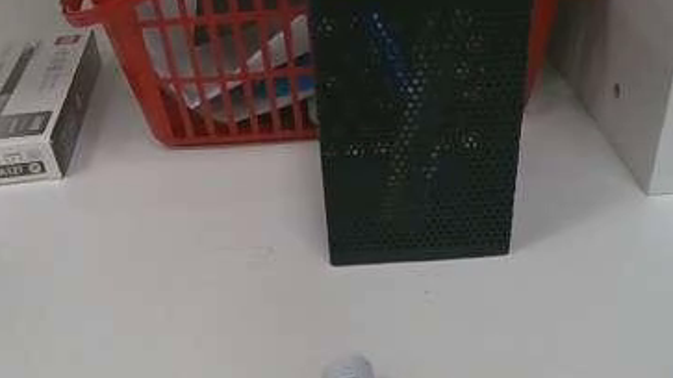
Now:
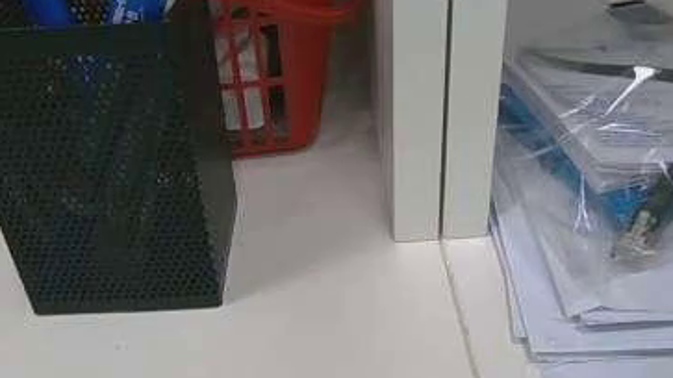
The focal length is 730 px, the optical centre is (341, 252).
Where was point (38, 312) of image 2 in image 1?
[334, 262]
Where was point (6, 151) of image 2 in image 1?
[348, 102]
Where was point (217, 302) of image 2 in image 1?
[506, 251]
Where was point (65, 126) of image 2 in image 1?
[411, 78]
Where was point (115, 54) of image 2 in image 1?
[476, 7]
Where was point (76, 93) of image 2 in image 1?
[430, 45]
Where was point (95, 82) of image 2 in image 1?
[450, 34]
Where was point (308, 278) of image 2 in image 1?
[581, 228]
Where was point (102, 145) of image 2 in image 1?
[440, 96]
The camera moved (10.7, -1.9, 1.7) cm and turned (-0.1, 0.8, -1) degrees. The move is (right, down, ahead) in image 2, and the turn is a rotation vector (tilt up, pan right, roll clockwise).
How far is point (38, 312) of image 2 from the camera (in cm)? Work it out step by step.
In image 1: (334, 262)
Lens distortion: small
With the camera's turn undone = (334, 262) rotated by (0.1, -0.8, 1) degrees = (324, 261)
Disparity in x = 324 - 38 = 286 px
Pixels from centre = 324 - 341 = -17 px
Depth = (focal length · move right - pixels from centre · move ahead) / disparity = (730 · 10.7 - (-17) · 1.7) / 286 = (7811 - (-28.9)) / 286 = 7839.9 / 286 = 27.4 cm
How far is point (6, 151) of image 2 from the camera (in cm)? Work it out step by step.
In image 1: (348, 102)
Lens distortion: small
With the camera's turn undone = (348, 102) rotated by (0.1, -0.8, 1) degrees = (340, 101)
Disparity in x = 340 - 6 = 334 px
Pixels from centre = 340 - 341 = -1 px
Depth = (focal length · move right - pixels from centre · move ahead) / disparity = (730 · 10.7 - (-1) · 1.7) / 334 = (7811 - (-1.7)) / 334 = 7812.7 / 334 = 23.4 cm
